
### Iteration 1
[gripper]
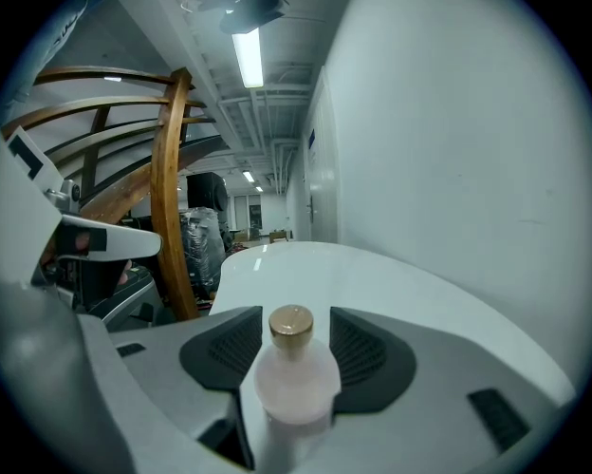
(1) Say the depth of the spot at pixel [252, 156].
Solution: It's roughly 2.72 metres from the lens.
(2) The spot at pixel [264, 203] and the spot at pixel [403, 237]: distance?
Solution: That's roughly 3.72 metres.

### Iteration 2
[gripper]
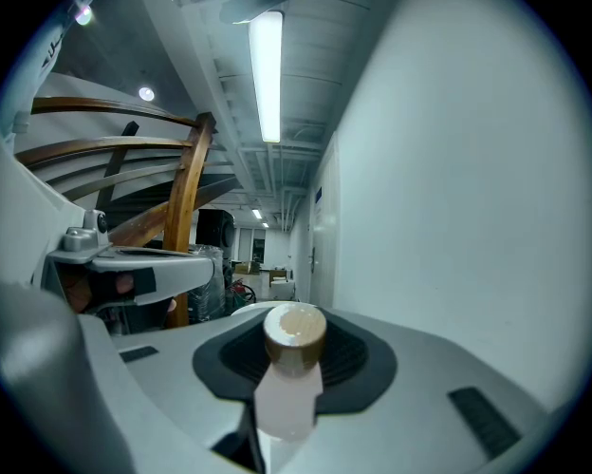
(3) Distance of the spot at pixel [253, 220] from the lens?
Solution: I'd estimate 3.79 metres.
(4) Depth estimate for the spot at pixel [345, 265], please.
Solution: Roughly 0.83 metres from the viewpoint.
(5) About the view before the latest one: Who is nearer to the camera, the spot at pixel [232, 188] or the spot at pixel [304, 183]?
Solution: Pretty sure it's the spot at pixel [304, 183].
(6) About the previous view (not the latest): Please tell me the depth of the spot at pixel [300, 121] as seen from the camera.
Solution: About 1.75 metres.
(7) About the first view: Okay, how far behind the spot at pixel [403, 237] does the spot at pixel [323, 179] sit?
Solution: Around 0.77 metres, I think.
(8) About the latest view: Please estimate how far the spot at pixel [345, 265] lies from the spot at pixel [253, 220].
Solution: Looks like 3.35 metres.
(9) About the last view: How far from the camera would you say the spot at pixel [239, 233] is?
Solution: Depth: 4.14 metres.
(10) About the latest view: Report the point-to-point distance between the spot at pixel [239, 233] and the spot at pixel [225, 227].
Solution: Just about 2.00 metres.
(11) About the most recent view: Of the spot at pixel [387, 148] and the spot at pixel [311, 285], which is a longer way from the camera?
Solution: I'd go with the spot at pixel [311, 285].
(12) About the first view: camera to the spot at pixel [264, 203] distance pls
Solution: Roughly 3.81 metres from the viewpoint.
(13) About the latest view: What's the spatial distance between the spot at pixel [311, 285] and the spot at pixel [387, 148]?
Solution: That's roughly 1.60 metres.
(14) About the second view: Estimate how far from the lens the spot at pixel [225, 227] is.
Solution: 2.22 metres.
